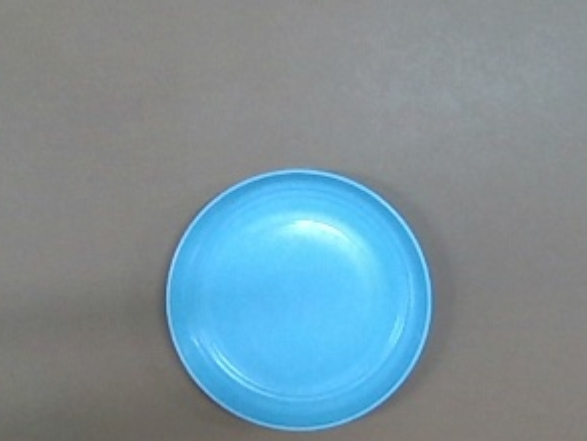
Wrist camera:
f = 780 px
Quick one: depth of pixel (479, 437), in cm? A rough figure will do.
approx. 60 cm
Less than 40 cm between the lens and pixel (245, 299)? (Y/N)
N
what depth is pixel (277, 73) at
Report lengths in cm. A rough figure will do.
approx. 59 cm
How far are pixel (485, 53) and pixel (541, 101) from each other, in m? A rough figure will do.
approx. 0.06 m
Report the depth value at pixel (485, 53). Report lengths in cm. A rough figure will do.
approx. 58 cm
